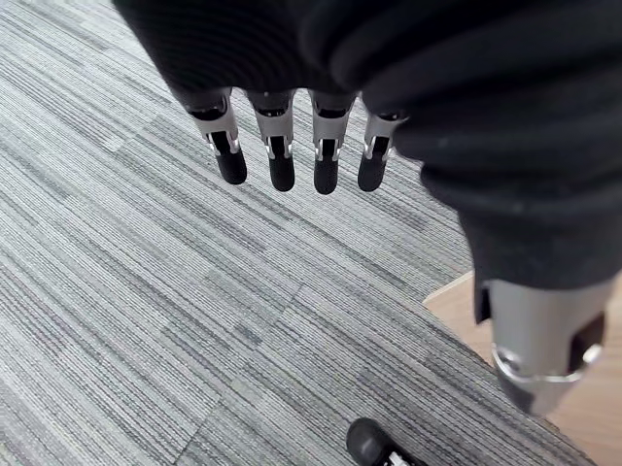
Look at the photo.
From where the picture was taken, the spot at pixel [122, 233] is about 0.530 m away.
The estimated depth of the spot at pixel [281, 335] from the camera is 0.468 m.
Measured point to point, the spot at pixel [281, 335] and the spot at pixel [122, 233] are 0.341 m apart.
